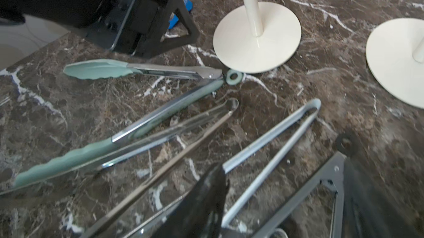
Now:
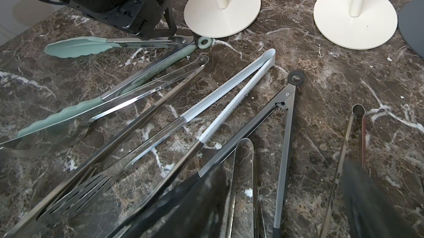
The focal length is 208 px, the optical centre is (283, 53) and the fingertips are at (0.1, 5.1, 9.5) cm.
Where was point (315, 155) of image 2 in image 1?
out of view
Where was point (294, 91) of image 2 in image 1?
[343, 162]
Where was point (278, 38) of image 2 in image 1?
[321, 81]
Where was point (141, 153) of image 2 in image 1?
[154, 224]
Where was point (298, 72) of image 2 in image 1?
[349, 134]
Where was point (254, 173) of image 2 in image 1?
out of view
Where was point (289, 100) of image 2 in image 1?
[339, 178]
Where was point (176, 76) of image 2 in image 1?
[199, 120]
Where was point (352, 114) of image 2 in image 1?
out of view
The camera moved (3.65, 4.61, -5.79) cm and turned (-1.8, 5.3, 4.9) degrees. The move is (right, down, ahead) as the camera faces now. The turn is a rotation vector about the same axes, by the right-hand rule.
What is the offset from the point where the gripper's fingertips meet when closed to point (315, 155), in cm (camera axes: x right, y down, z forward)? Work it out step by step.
In image 1: out of view, so can't triangulate
Estimated depth ≈ 24.7 cm
Right of the camera ≈ 3.7 cm
Down from the camera ≈ 11.4 cm
Offset = (right, down, depth) - fingertips = (3.7, 11.4, 24.7) - (0.1, 5.1, 9.5) = (3.6, 6.3, 15.2) cm
Between the fingers? no
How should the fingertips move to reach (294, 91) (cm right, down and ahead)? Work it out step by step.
In image 1: (343, 162)
Lens distortion: small
Without the rotation = (343, 162) rotated by (1.8, -5.3, -4.9) degrees = (330, 147)
Parallax in y = 147 - 91 = 56 px
Pixels from centre = 147 - 53 = 94 px
Depth = (focal length * move down - pixels from centre * move ahead) / parallax = (208 * 4.61 - 94 * (-5.79)) / 56 = (958.88 - (-544.26)) / 56 = 1503.14 / 56 = 26.8 cm
Right of the camera ≈ 1.3 cm
Down from the camera ≈ 4.6 cm
Offset = (right, down, depth) - fingertips = (1.3, 4.6, 26.8) - (0.1, 5.1, 9.5) = (1.2, -0.5, 17.3) cm
Between the fingers? no
